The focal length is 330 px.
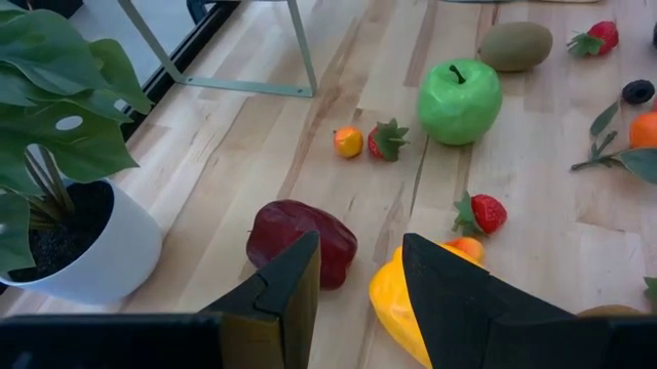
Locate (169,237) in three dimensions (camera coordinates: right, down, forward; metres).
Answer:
(-0.160, 0.049, 0.327)

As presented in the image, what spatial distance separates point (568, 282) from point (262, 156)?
0.982 feet

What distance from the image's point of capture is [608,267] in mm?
248

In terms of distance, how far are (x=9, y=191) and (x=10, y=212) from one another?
0.012m

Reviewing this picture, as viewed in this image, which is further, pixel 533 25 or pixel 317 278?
pixel 533 25

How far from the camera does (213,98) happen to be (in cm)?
43.5

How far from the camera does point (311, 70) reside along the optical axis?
37.7 cm

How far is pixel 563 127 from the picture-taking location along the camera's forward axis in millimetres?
323

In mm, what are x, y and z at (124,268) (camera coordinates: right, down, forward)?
(-167, 65, 266)

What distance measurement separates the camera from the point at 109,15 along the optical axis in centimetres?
247.0

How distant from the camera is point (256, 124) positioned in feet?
1.295

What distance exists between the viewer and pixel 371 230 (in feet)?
0.972

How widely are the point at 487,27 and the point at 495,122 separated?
0.553 feet

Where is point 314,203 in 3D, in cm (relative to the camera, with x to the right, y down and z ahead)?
(-1.6, 1.5, 32.1)

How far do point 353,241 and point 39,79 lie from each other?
0.690 feet

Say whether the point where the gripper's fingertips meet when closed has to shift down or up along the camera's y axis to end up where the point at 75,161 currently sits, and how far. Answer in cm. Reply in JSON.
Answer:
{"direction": "up", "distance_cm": 3.3}

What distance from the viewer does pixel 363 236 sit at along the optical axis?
0.294m

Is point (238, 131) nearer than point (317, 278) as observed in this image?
No

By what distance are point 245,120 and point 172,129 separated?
96mm

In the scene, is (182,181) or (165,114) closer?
(182,181)

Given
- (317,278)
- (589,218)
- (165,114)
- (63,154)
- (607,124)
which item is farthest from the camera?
(165,114)

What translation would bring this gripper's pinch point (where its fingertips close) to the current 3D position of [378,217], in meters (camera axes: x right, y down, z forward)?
(0.032, 0.008, 0.192)

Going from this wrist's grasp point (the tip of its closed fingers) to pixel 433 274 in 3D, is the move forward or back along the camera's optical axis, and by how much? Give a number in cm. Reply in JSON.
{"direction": "back", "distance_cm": 2.9}

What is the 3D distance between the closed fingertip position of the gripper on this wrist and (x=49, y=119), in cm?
17.0

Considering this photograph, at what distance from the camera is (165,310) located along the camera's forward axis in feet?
0.937

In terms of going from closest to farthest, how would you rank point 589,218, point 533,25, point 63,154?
point 63,154 < point 589,218 < point 533,25

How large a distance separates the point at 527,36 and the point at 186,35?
0.464m
